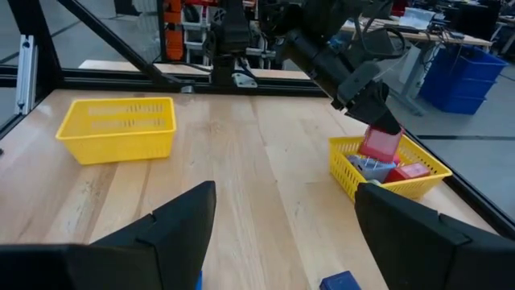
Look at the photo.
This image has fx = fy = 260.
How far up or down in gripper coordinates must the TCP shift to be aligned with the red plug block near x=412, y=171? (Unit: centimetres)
down: 11.3

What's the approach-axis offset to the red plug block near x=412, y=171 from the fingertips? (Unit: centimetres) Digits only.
24.8

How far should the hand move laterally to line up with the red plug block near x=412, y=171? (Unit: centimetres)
right: 21.5

